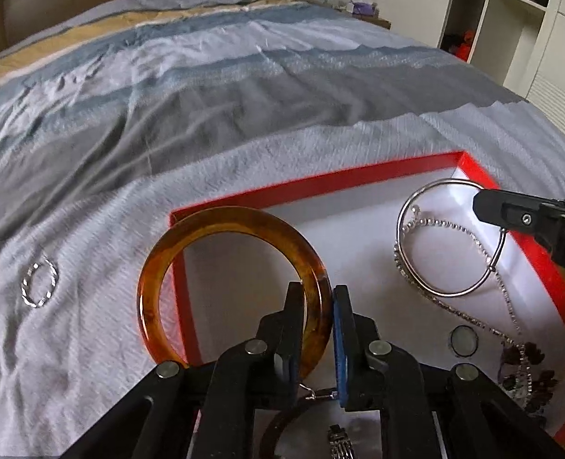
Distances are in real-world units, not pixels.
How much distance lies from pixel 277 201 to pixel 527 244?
0.167 metres

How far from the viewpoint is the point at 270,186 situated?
0.501 feet

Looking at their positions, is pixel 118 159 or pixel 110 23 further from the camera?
pixel 110 23

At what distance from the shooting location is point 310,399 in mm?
117

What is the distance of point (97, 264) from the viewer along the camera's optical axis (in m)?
0.162

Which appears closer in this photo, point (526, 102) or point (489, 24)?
point (526, 102)

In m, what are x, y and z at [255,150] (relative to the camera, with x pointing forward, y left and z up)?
(0.226, 0.022, 0.064)

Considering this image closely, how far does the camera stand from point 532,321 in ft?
0.426

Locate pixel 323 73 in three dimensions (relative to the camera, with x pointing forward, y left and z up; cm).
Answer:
(34.4, -5.2, 21.3)

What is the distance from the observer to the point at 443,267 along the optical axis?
161mm

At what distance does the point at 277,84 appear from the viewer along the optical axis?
1.031ft

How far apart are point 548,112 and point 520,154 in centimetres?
97.2

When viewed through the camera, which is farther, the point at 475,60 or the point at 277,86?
the point at 475,60

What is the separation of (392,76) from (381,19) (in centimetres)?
148.0

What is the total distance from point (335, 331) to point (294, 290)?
25 millimetres

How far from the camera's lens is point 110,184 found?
20.7cm

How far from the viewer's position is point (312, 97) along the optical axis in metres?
0.288

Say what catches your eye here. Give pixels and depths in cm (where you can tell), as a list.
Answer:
- twisted silver hoop (39,286)
- thin silver bangle (450,237)
- small ring (464,341)
- amber bangle (231,283)
- red tray (542,269): 12.5 cm
- beaded silver chain (477,246)
